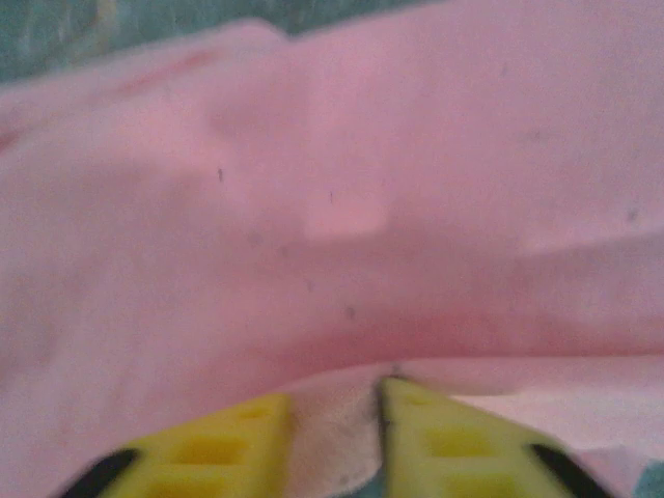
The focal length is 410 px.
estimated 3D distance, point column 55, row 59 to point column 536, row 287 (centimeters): 17
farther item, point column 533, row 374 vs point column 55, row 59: point column 55, row 59
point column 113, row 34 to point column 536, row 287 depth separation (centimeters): 3
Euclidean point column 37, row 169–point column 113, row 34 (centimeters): 5
